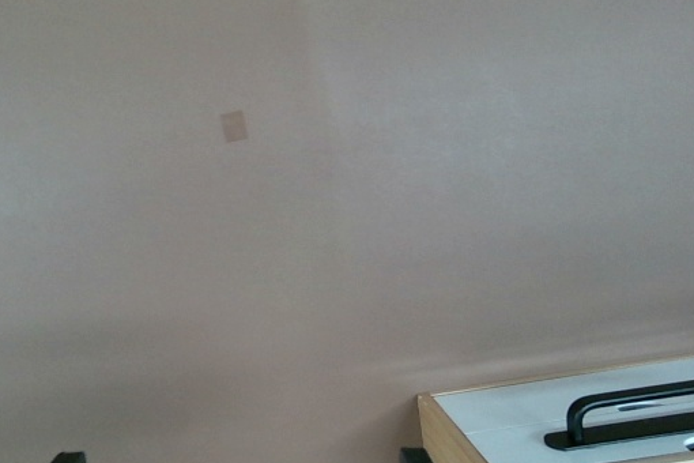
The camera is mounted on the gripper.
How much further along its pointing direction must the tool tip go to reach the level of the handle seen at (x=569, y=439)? 24.5 centimeters
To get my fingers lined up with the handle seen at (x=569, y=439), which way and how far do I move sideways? right 24.1 centimeters
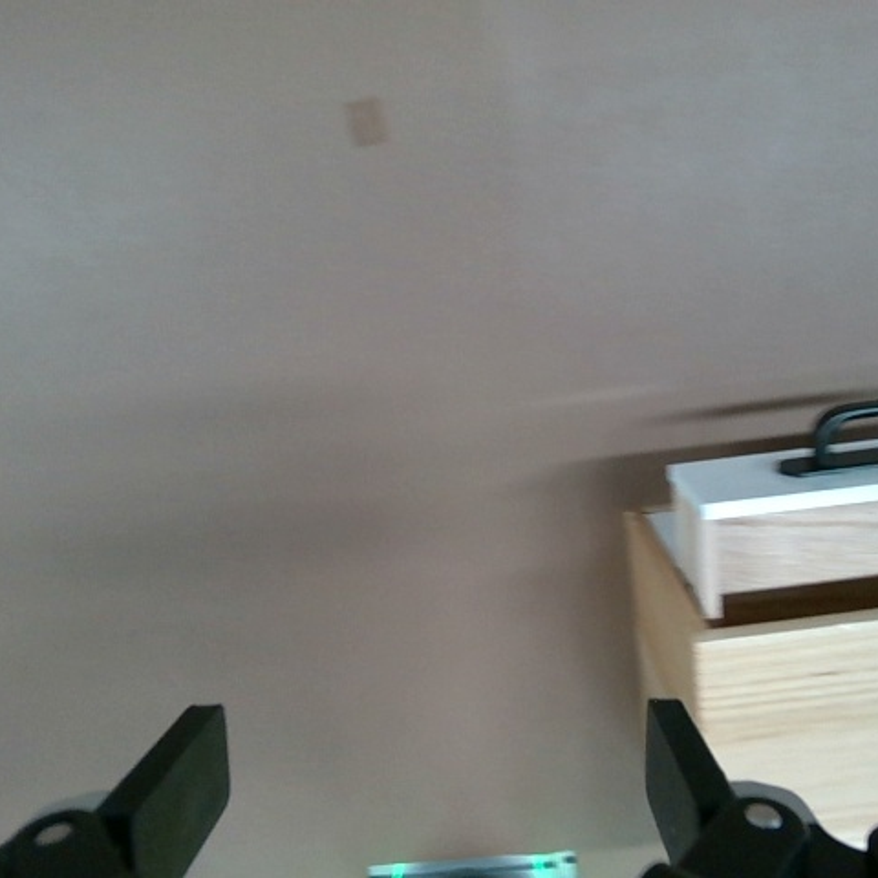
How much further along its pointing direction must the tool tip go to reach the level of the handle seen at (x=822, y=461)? 24.6 centimeters
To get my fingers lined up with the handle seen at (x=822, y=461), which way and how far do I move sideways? right 20.4 centimeters
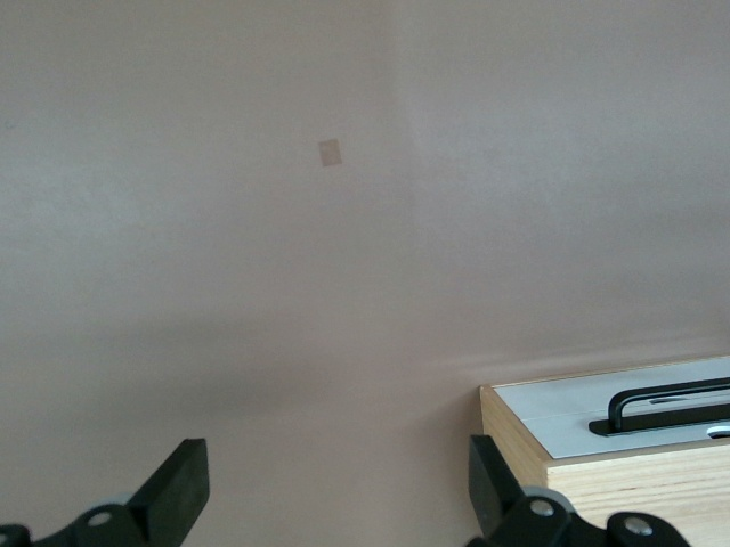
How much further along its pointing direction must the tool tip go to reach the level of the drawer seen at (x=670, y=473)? 18.9 centimeters
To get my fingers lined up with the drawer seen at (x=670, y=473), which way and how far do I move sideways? right 26.0 centimeters
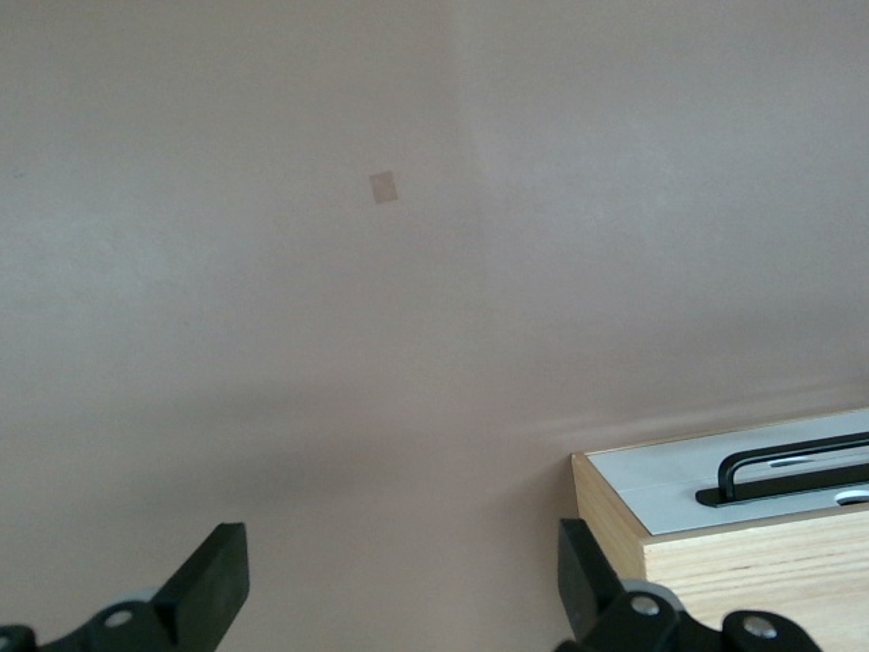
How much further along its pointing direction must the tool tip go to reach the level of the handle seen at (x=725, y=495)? 24.2 centimeters
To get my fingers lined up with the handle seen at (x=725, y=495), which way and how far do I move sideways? right 23.7 centimeters
